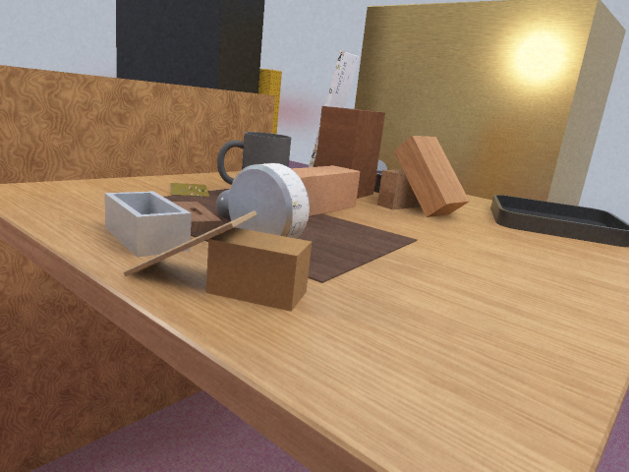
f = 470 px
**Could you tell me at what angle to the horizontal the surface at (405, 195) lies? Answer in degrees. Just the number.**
90

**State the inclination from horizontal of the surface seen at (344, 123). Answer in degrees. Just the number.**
90

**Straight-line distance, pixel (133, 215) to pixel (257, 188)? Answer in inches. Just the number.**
4.6

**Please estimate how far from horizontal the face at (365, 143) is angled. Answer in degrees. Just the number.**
90

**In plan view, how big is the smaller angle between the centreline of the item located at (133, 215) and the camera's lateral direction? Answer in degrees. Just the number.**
51

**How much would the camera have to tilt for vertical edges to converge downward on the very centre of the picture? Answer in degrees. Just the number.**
74

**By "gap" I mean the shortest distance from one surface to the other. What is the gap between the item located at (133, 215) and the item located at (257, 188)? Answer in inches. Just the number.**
1.9

